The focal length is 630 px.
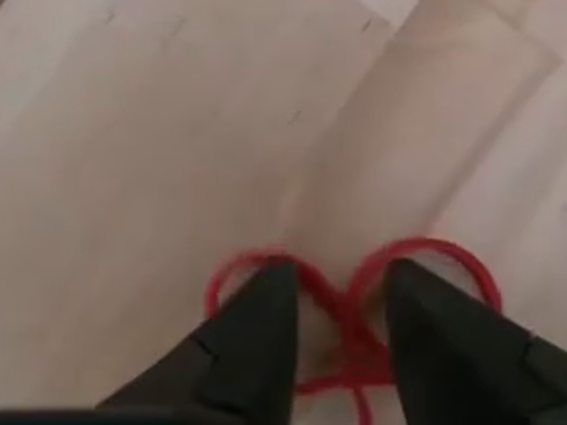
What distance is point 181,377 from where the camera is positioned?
2.63 inches

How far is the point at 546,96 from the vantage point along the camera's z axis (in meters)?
0.103

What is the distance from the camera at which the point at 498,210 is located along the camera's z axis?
104mm

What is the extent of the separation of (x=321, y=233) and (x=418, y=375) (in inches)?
1.09

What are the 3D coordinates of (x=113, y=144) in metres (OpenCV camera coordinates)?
(-0.028, -0.011, 0.104)

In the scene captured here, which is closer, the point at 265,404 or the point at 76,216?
the point at 265,404

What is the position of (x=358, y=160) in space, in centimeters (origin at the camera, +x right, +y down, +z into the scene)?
(1.2, -0.9, 10.3)

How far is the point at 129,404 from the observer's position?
0.061 metres

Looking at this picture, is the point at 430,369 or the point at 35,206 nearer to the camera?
the point at 430,369

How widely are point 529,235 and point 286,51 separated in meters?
0.050

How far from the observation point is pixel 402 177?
103 millimetres

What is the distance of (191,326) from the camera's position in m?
0.104

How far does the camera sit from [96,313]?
0.104 metres

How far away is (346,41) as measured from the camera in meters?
0.103

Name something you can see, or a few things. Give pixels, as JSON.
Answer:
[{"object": "thin red rubber band", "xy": [439, 255]}]

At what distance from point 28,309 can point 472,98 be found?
8.1 cm
